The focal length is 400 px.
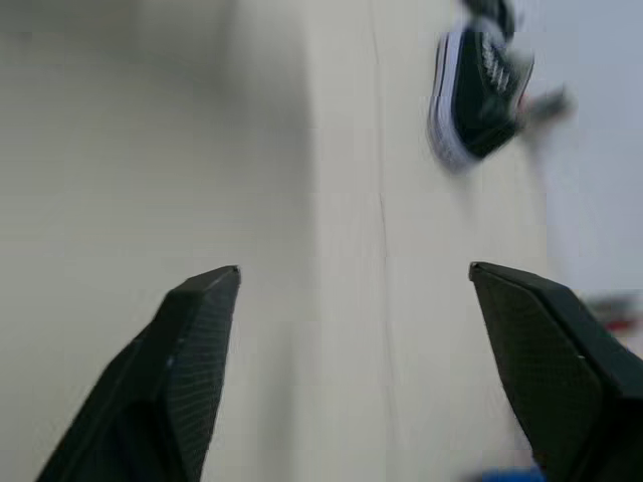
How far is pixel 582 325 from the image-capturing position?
2.59 inches

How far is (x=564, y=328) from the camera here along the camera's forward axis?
66mm

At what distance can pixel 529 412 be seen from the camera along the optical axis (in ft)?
0.250

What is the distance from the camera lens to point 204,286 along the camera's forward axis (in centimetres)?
7.9

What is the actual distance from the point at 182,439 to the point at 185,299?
2.4 cm

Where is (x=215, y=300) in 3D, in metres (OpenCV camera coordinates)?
(-0.021, 0.012, 0.082)

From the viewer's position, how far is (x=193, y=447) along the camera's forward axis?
68 millimetres

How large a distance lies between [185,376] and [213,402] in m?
0.019

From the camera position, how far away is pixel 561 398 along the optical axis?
0.066 meters

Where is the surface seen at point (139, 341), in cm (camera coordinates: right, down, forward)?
(-3.0, 1.7, 6.6)

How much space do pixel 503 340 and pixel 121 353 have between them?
77mm

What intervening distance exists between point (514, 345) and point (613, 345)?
2.0 cm

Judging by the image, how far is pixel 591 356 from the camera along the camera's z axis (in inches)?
2.37

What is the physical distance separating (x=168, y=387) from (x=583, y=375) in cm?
6.3

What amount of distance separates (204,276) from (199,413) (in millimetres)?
30

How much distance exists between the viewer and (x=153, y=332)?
6.6 centimetres

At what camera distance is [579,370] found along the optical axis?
0.061 metres

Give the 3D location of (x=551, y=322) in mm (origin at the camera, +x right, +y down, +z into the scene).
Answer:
(41, 14, 68)
